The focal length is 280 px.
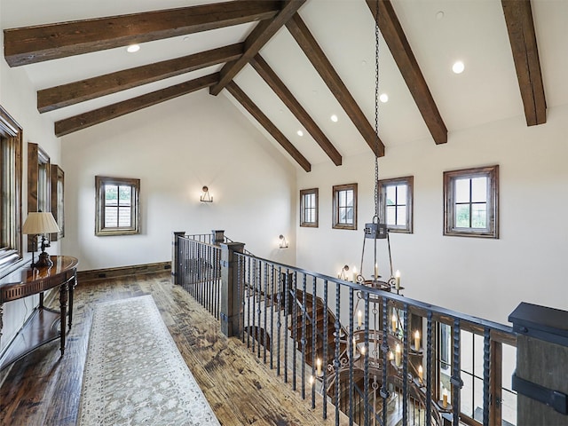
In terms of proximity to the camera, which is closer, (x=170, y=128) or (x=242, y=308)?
(x=242, y=308)

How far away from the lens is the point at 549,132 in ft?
13.0

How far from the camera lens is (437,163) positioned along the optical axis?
5.29m

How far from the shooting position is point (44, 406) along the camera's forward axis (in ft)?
6.68

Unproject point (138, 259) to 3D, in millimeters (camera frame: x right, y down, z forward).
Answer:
(-3253, 1038, 6145)

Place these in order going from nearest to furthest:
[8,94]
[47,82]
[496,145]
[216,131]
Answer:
1. [8,94]
2. [47,82]
3. [496,145]
4. [216,131]

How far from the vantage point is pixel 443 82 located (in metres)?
4.37

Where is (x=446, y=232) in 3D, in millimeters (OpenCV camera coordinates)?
(3020, 370, 5113)

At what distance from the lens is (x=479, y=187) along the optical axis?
4.77 metres

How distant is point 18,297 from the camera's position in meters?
2.12

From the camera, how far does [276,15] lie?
4219 millimetres

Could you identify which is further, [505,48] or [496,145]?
[496,145]

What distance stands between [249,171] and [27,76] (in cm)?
515

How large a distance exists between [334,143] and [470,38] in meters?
3.64

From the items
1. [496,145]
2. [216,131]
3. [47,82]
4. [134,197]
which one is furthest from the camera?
[216,131]

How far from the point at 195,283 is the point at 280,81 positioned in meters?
4.40

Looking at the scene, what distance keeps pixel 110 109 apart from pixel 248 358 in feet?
16.8

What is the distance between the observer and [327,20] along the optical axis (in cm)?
423

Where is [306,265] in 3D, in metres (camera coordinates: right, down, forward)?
(0.69, 1.61, 8.41)

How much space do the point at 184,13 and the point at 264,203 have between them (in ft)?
17.7

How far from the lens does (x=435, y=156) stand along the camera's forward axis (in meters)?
5.32

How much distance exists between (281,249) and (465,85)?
5997 millimetres
